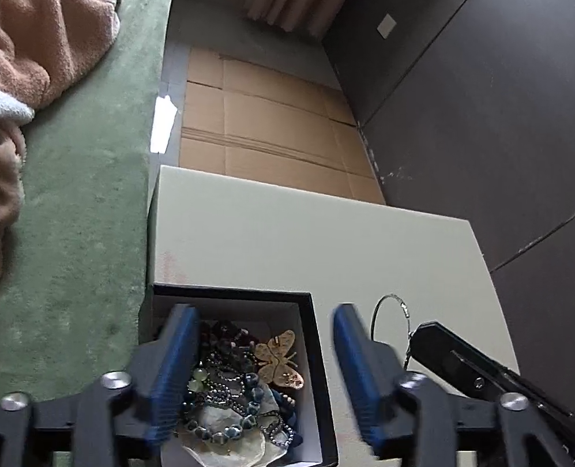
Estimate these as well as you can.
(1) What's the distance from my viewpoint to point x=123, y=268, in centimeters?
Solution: 23.9 cm.
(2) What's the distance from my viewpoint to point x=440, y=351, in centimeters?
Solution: 14.8 cm.
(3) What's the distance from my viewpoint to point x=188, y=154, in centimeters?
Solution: 90.5 cm.
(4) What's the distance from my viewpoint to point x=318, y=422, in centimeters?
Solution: 19.4 cm.
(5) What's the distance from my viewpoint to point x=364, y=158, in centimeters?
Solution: 126.6 cm.
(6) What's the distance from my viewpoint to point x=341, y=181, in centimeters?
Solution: 113.0 cm.
